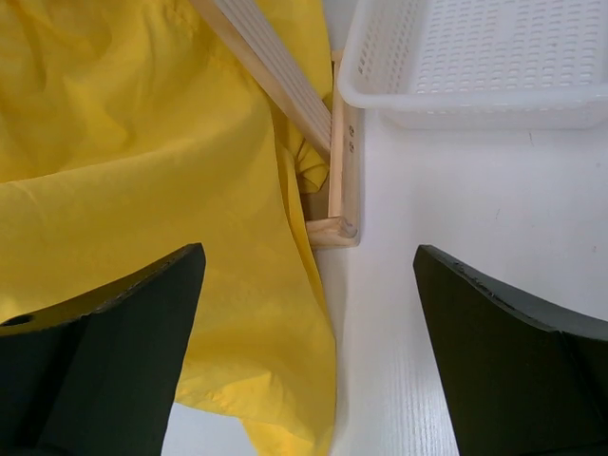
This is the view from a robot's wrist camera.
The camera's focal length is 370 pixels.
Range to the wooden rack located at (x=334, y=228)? It's about 37.8 cm away.
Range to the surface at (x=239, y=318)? It's about 27.7 cm away.
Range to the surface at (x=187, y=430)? It's about 42.4 cm away.
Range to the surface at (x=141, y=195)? It's about 22.8 cm away.
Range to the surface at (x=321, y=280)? It's about 42.2 cm away.
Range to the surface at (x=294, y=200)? It's about 36.5 cm away.
